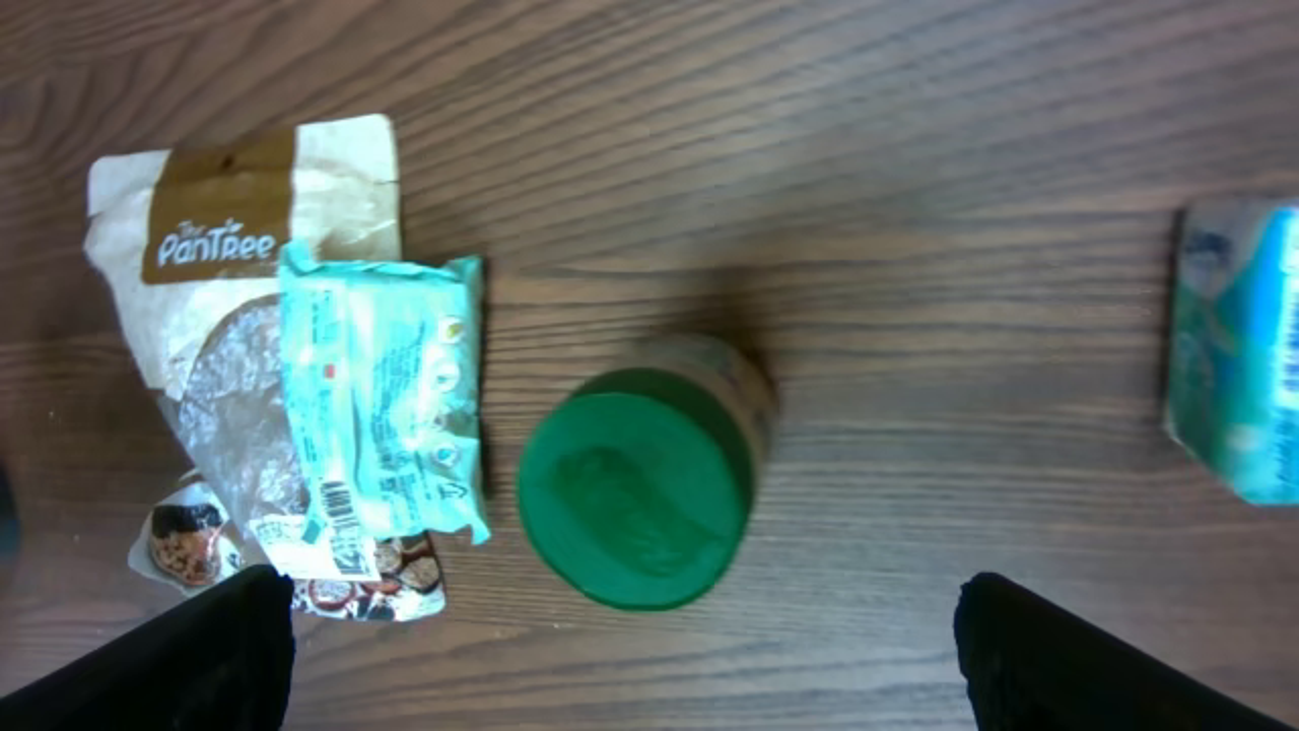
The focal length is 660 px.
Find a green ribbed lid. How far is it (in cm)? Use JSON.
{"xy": [638, 468], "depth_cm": 17.6}
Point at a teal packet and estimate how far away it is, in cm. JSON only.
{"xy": [376, 317], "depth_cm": 24.0}
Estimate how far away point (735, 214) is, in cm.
23.5
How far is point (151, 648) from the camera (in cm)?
6.8
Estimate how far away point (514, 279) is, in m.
0.267
